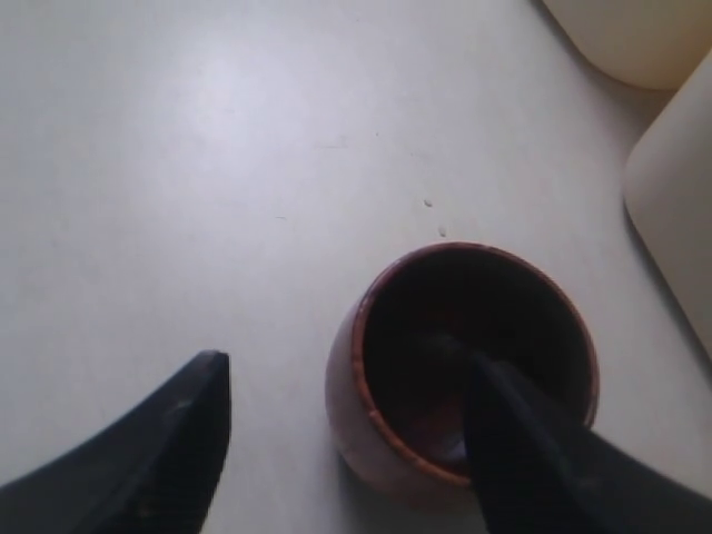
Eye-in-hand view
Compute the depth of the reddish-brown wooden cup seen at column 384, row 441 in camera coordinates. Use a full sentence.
From where the picture was taken, the reddish-brown wooden cup seen at column 384, row 441 is about 13.5 centimeters away.
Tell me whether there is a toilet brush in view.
No, there isn't one.
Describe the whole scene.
A reddish-brown, cup-like container with a dark interior sits on a pale, mostly bare surface. Two dark, blurry gripper fingers reach in from the bottom, with the right one overlapping the container's opening. Parts of pale, cream-coloured rounded objects are visible at the upper right.
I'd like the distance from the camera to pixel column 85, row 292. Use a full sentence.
The camera sees pixel column 85, row 292 at a depth of 22.1 centimeters.
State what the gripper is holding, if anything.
Nothing clearly held; its fingers are open around one side of a cup.
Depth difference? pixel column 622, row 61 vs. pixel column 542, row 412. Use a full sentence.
Seen from the camera, pixel column 622, row 61 lies further off than pixel column 542, row 412 by about 19.4 centimeters.
